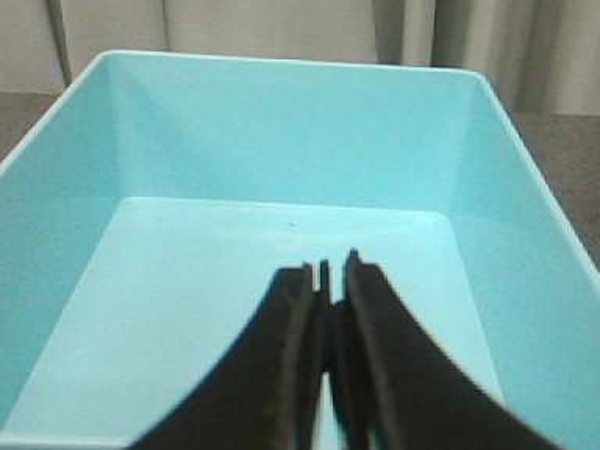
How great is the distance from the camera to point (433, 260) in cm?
46.9

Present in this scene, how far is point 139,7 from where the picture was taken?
626 mm

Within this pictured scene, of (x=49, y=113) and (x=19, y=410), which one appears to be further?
(x=49, y=113)

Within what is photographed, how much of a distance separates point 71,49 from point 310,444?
23.94 inches

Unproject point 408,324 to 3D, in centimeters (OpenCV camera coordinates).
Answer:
(1.4, 1.3, 10.1)

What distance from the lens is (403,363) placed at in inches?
3.53

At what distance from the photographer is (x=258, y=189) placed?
512mm

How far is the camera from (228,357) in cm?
9.2

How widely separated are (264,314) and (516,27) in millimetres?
633

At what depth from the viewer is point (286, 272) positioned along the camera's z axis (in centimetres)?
12.0

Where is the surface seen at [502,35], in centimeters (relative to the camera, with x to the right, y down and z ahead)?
(18.1, -16.9, 66.8)

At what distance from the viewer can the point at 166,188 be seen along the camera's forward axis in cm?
51.3

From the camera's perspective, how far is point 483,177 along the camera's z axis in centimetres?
43.3

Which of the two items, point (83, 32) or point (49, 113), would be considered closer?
point (49, 113)

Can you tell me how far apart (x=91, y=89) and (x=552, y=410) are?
29.5 cm

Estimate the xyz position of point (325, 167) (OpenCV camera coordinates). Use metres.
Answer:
(0.017, -0.037, 0.503)

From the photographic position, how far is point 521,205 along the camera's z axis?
1.188 ft

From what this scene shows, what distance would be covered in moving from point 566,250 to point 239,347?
0.772 ft

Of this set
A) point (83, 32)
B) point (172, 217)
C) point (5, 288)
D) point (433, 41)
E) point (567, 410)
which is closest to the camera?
point (567, 410)

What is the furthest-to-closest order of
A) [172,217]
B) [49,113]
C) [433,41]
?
[433,41] > [172,217] > [49,113]

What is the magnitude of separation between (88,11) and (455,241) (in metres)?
0.36

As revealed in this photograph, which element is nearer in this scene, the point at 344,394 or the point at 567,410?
the point at 344,394

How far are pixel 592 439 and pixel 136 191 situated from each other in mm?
336
